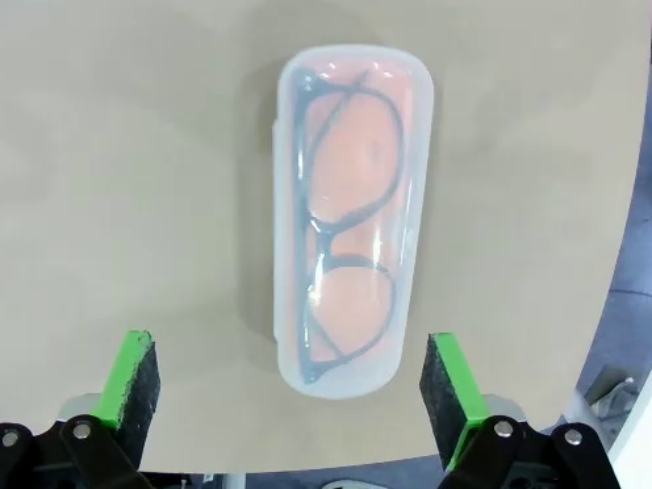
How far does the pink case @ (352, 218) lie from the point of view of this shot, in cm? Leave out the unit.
21.7
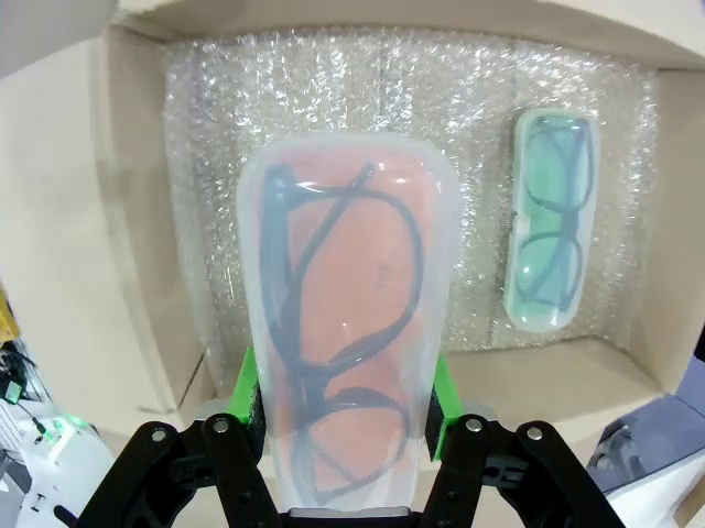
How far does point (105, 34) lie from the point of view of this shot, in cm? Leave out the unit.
12.9
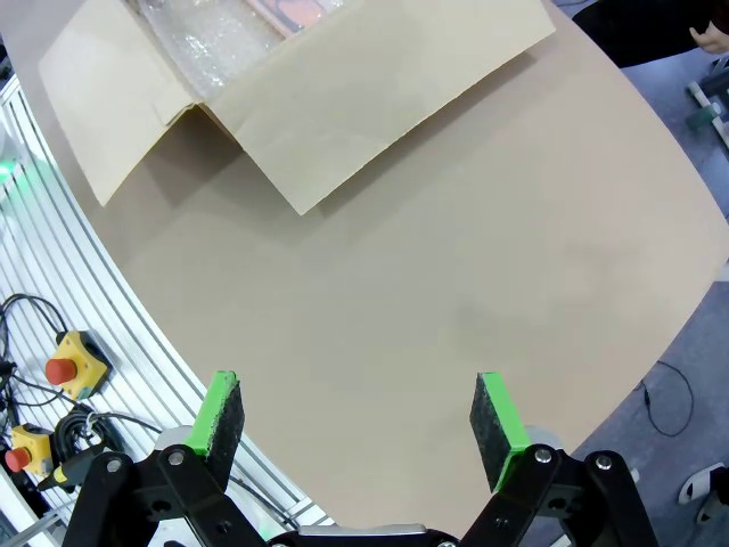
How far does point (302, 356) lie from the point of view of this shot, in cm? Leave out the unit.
39.3
